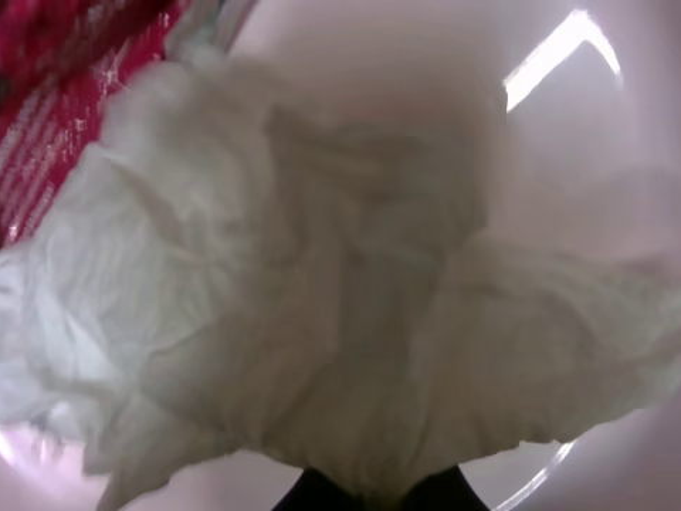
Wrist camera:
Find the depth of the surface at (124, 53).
Roughly 3.8 inches.
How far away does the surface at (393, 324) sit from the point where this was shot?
Roughly 3.9 inches.
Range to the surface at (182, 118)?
Roughly 3.9 inches.
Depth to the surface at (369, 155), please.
Roughly 3.8 inches.
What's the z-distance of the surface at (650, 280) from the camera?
Roughly 3.6 inches.
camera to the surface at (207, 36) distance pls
Roughly 3.8 inches.
